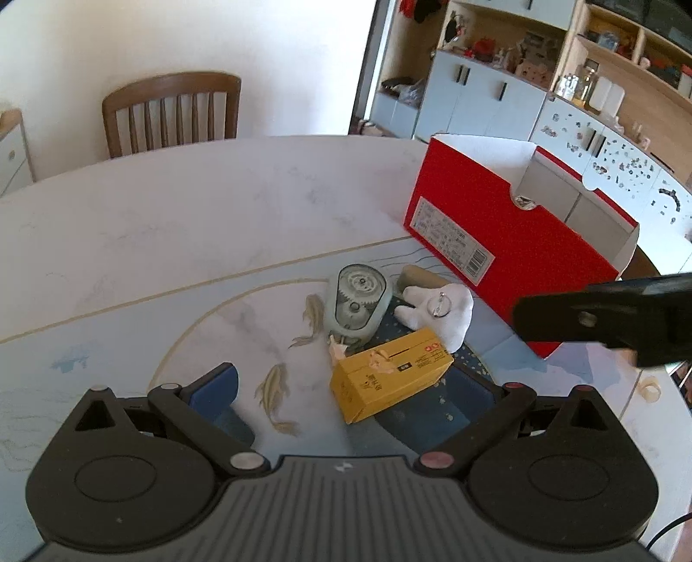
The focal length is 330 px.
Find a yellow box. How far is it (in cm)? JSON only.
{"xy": [389, 374], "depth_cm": 18.0}
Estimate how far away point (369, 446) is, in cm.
17.7
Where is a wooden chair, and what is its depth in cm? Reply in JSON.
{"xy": [173, 88], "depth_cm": 74.7}
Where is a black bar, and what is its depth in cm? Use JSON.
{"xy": [606, 316], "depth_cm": 8.7}
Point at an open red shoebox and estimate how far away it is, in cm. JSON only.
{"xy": [498, 234], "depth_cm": 25.2}
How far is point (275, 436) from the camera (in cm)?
17.3
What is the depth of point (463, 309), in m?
0.228
